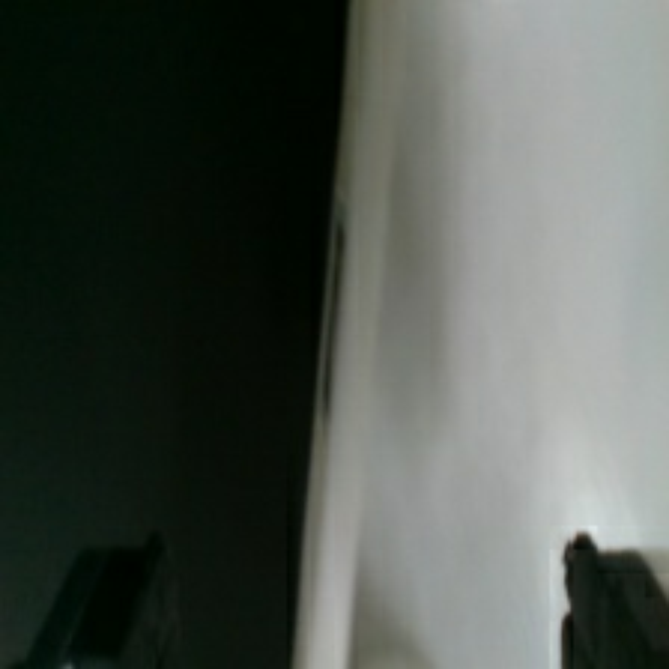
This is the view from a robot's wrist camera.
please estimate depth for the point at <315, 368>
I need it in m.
That's 0.110 m.
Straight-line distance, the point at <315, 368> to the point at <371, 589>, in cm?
I'd say 3.4 cm.
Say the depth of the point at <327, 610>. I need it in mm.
Estimated at 115 mm.
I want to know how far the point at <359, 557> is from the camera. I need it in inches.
That's 4.5 in.
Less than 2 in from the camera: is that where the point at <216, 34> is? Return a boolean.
False
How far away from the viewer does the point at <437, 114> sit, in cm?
Roughly 10.7 cm from the viewpoint.
